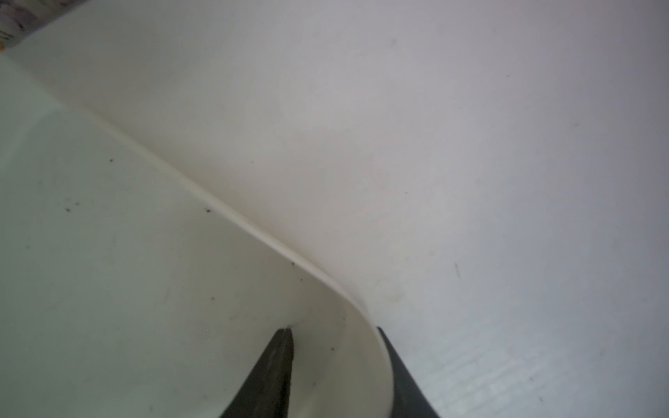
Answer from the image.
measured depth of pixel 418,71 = 4.0 inches.
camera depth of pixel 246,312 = 3.9 inches.
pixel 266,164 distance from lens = 4.0 inches.
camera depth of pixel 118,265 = 4.0 inches.
